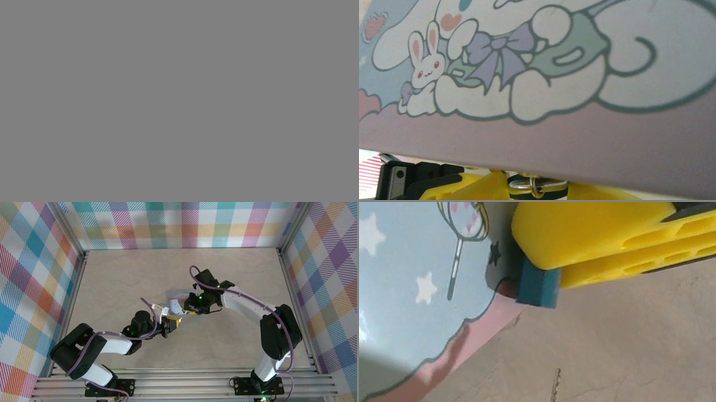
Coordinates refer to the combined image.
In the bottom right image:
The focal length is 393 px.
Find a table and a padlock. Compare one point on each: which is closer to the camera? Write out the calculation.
Table: pixel (672, 372), depth ≈ 31.4 cm
Padlock: pixel (539, 285), depth ≈ 10.6 cm
Compare the depths: 10.6 < 31.4
Answer: padlock
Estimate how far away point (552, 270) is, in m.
0.106
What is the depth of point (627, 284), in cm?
35.8
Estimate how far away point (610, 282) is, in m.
0.343
